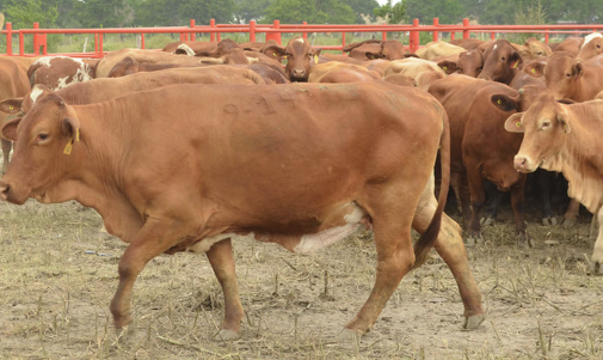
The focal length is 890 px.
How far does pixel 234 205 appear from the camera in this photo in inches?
181

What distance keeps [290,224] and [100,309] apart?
4.85 feet

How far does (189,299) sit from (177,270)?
74 centimetres

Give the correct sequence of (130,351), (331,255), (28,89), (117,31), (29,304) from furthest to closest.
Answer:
(117,31), (28,89), (331,255), (29,304), (130,351)

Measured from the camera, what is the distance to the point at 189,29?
13861 millimetres

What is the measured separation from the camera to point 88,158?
4.75m

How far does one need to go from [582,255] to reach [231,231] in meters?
3.28

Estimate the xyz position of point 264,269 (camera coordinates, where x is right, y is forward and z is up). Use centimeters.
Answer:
(-27, 638, -64)

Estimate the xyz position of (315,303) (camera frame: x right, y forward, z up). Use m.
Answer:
(0.09, 5.53, -0.76)

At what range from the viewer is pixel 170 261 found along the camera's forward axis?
21.6 feet

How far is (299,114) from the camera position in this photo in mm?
4650

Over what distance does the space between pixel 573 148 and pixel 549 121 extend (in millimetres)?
301

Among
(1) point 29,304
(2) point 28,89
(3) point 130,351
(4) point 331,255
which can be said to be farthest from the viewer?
(2) point 28,89

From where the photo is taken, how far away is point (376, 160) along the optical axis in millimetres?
4634

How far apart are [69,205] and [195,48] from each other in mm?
5515

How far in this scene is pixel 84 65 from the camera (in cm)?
1008

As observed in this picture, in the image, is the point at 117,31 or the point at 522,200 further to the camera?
the point at 117,31

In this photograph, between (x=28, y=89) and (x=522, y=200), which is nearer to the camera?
(x=522, y=200)

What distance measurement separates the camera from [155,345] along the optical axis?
468cm

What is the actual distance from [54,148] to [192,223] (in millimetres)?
879

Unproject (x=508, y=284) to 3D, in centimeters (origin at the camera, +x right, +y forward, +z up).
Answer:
(137, 587, -69)

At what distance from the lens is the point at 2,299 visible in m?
5.58

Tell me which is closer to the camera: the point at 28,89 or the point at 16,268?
the point at 16,268
